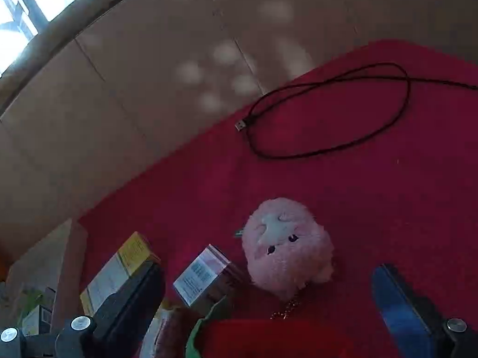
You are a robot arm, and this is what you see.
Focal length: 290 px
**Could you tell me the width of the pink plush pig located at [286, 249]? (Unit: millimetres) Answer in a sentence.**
A grasp on the pink plush pig located at [286, 249] requires a jaw opening of about 61 millimetres.

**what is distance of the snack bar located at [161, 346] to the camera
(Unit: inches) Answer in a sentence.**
The camera sees the snack bar located at [161, 346] at a depth of 7.6 inches.

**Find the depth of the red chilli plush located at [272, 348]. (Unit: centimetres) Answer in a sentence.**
The estimated depth of the red chilli plush located at [272, 348] from the camera is 14.5 centimetres.

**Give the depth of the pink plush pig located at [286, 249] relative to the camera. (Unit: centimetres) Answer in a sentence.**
The camera sees the pink plush pig located at [286, 249] at a depth of 18.7 centimetres.

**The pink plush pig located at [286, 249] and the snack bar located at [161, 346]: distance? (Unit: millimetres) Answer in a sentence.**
Going straight from the pink plush pig located at [286, 249] to the snack bar located at [161, 346] covers 131 millimetres.

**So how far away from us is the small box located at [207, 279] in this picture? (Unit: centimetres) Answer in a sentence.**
The range from the camera to the small box located at [207, 279] is 20.7 centimetres.

